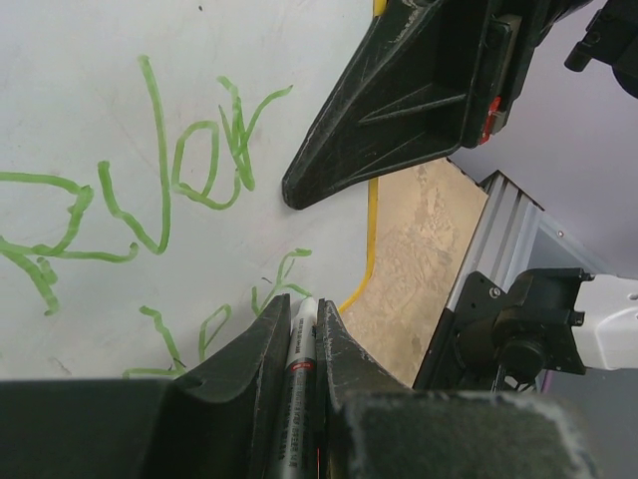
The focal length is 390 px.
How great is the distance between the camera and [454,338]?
433mm

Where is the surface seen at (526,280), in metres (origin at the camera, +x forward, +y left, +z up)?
(0.355, -0.185, -0.035)

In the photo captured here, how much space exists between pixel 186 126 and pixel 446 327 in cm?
40.4

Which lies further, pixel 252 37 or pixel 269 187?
pixel 269 187

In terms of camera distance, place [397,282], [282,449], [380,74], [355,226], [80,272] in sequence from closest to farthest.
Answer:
[282,449] < [80,272] < [380,74] < [355,226] < [397,282]

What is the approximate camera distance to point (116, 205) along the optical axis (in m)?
0.099

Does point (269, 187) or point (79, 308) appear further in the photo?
point (269, 187)

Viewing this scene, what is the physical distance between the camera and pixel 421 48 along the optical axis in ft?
0.461

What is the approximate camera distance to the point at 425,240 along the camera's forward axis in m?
0.488

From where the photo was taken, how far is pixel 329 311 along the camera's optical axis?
0.129 metres

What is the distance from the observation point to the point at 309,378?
10.0cm

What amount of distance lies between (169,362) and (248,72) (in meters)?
0.102

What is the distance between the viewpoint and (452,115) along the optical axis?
0.158m

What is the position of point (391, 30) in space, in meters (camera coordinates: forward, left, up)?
(0.126, -0.021, 0.069)

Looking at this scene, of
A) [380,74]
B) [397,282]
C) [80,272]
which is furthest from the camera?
[397,282]

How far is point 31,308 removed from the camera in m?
0.096

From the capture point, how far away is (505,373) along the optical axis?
1.200ft

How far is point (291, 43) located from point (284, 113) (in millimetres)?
20

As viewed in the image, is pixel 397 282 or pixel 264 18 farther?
pixel 397 282

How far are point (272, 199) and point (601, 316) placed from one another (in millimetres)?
283

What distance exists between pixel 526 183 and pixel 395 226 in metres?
0.260

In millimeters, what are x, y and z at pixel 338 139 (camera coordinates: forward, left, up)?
(135, -5, 36)

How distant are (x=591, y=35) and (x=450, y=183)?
38.3cm
